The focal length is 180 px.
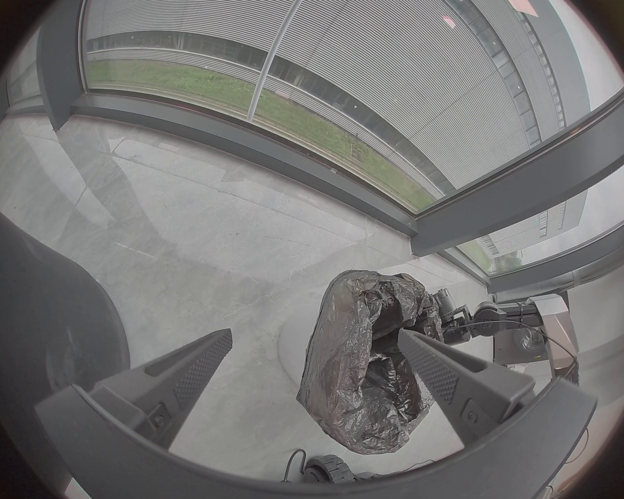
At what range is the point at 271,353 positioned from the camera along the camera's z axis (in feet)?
1.093

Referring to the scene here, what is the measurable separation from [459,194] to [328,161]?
0.506m

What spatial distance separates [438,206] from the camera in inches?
23.95

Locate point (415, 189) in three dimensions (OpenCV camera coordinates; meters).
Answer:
(0.375, -0.217, 0.564)

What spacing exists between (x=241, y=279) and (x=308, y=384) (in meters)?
0.254

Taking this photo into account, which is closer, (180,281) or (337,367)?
(337,367)

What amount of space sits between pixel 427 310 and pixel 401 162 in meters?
0.447

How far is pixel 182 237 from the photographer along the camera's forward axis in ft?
1.027

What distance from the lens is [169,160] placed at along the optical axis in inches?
13.09

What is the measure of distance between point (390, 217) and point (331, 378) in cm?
58.4

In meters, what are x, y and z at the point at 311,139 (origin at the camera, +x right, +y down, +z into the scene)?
(-0.002, -0.312, 0.451)

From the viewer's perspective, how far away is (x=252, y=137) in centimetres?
41.3

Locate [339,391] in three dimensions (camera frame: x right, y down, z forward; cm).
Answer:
(2.5, 12.9, 13.3)

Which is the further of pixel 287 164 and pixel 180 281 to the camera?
pixel 287 164

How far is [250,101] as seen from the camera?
353 mm

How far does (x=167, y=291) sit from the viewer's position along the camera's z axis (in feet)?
0.896

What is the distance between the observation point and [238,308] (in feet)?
1.086

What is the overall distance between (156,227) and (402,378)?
53.9 centimetres

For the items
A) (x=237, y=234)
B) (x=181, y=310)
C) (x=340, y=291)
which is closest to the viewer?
(x=340, y=291)

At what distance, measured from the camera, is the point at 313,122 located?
1.323 feet

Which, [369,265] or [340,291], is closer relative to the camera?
[340,291]

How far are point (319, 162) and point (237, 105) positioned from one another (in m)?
0.284

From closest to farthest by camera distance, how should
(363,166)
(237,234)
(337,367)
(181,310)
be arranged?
(337,367) → (181,310) → (237,234) → (363,166)
